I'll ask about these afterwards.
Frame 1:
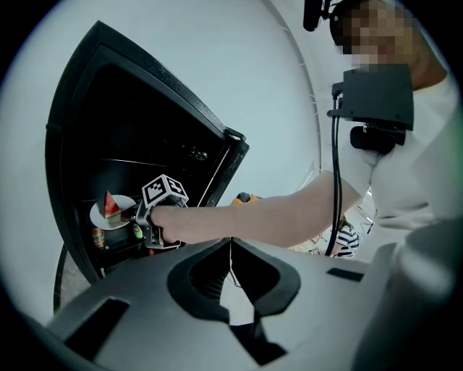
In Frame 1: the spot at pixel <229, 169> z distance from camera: 0.35 metres.
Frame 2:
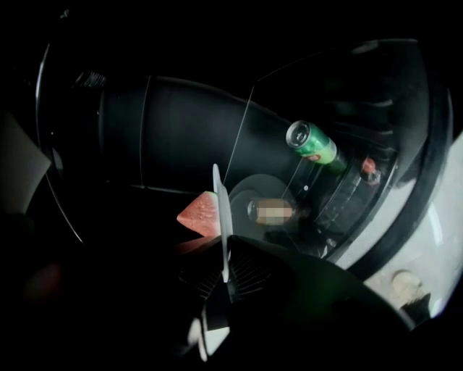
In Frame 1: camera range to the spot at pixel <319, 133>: 2.13 metres.
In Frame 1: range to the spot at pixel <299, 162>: 2.26 metres.
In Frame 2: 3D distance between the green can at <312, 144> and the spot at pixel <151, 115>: 0.33 metres.
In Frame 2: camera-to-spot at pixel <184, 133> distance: 0.23 metres.
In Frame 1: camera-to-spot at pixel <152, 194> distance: 0.21 metres.
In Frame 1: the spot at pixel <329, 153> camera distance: 2.53 metres.
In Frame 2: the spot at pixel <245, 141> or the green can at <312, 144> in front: The green can at <312, 144>.
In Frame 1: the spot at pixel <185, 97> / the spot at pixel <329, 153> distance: 3.90 metres.
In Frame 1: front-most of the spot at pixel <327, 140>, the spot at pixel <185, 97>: The spot at pixel <185, 97>.
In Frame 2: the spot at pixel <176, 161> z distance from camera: 0.26 metres.
